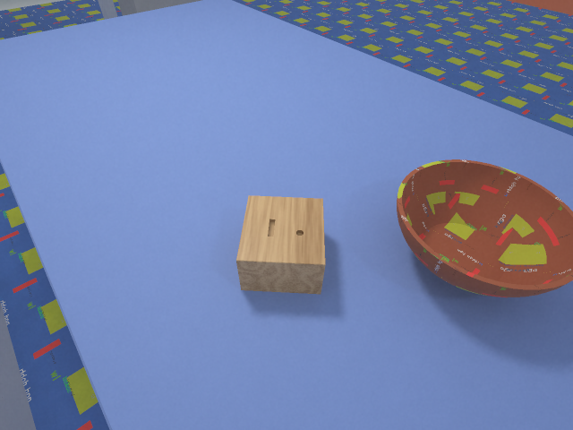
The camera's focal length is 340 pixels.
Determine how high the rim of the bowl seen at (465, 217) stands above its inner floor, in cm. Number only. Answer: 6.4
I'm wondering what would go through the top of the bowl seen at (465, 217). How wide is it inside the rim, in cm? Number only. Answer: 16.8
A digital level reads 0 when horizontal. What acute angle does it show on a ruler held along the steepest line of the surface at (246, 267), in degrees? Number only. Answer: 90
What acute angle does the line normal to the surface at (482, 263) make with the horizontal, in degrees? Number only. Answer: 90
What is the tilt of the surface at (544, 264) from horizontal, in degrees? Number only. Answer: 55
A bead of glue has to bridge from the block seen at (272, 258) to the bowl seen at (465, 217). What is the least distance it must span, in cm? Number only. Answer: 7.6
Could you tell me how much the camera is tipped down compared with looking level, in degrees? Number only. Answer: 46
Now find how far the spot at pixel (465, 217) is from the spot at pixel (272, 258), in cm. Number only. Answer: 25.5
